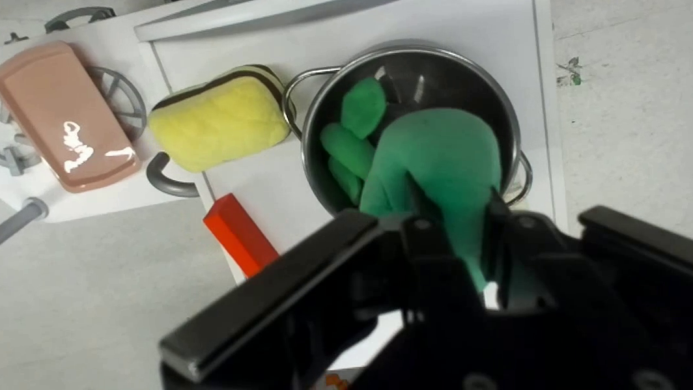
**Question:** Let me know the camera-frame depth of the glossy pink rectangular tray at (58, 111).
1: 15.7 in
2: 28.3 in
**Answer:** 2

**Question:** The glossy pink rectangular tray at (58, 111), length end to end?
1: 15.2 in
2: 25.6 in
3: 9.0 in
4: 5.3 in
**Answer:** 3

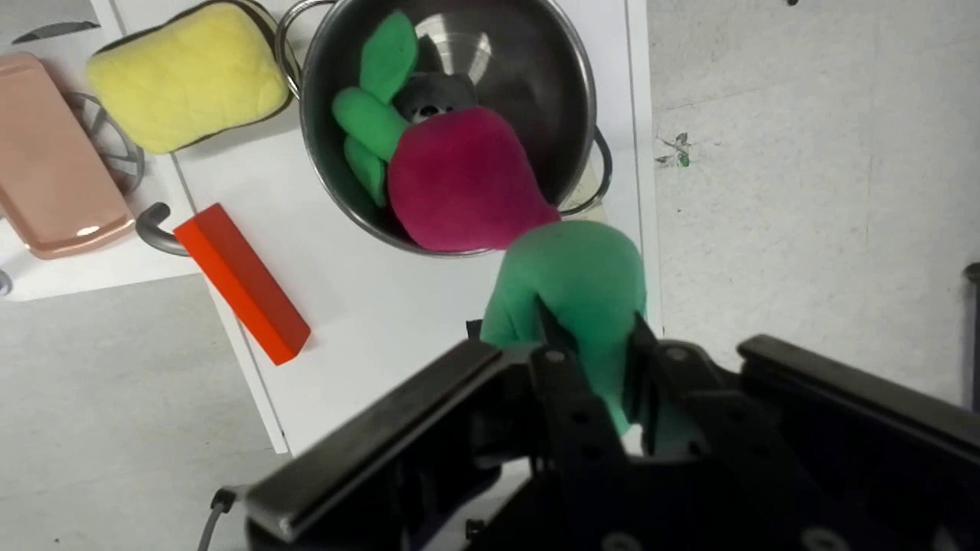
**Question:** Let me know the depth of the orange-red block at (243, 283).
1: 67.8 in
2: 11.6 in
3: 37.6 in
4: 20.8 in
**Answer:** 2

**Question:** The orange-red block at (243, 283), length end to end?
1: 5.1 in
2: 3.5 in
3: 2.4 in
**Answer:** 2

